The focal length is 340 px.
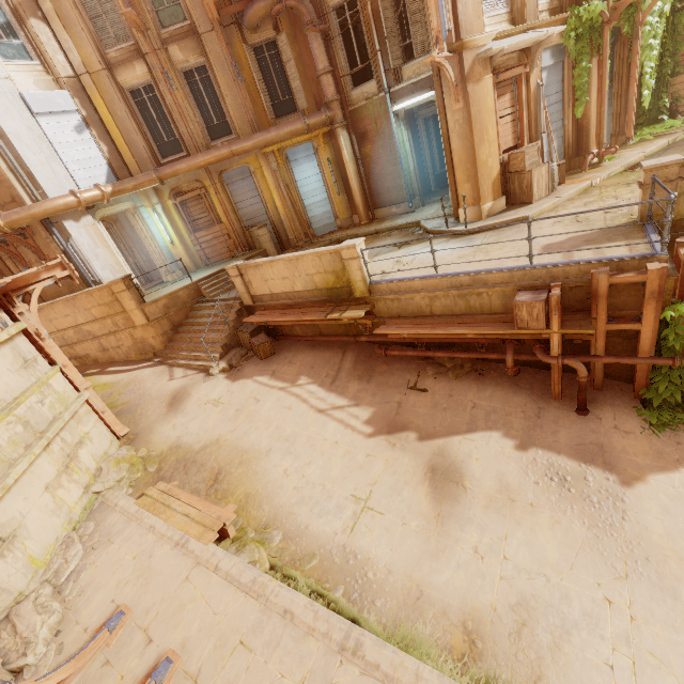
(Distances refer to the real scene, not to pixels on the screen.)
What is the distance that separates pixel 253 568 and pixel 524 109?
550 inches

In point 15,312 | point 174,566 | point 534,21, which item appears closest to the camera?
point 174,566

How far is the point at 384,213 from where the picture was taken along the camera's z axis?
51.8 feet

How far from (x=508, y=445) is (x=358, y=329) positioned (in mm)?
5031

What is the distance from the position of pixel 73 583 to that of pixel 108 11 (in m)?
17.9

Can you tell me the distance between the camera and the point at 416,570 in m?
5.79

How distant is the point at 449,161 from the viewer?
1057 centimetres

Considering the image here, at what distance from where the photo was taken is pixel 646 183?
6.90m

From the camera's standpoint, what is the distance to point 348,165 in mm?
14570

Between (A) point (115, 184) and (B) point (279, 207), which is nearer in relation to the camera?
(A) point (115, 184)

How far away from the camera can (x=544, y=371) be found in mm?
8141

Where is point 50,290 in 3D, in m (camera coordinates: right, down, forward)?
(-11.62, -2.07, 13.64)

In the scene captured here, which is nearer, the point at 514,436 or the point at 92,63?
the point at 514,436

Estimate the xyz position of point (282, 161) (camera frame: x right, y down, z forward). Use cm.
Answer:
(-262, -794, 1509)

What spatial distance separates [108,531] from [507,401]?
9210 millimetres

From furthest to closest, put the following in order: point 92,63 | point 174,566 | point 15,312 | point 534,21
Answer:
point 92,63 > point 534,21 > point 15,312 > point 174,566

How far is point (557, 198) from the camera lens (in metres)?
10.2

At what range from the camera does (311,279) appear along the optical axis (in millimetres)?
10289

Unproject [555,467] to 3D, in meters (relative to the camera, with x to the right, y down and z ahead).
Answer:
(4.15, 2.45, 6.66)

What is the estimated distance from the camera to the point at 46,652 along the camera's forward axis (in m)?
5.32

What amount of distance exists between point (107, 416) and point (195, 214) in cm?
987

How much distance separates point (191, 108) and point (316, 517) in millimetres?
15847

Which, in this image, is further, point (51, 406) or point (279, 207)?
point (279, 207)
